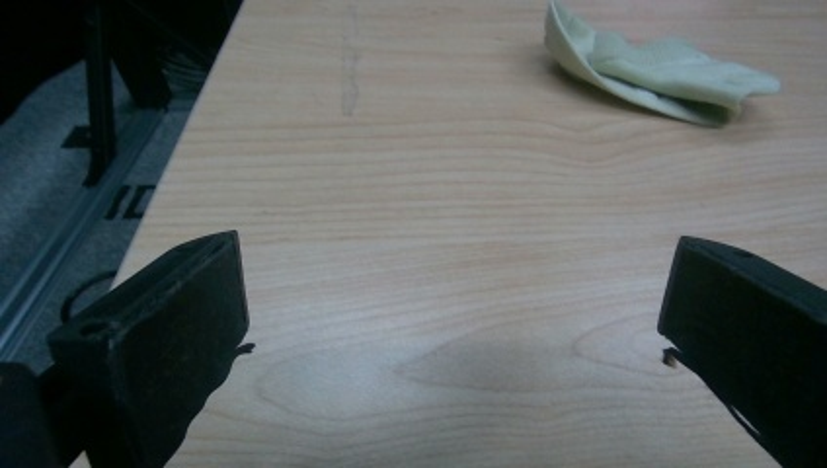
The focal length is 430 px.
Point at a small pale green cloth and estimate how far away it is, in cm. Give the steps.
Position in the image: (658, 73)
Edges: (547, 33), (740, 100)
Size in the image = √((740 - 547)² + (100 - 33)²) = 204 px
Real size ≈ 10.6 cm
Depth = focal length × real size / size in the image = 430 × 10.6 / 204 = 22.3 cm
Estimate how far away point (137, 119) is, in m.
1.387
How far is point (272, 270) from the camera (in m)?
0.155
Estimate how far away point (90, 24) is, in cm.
114.7
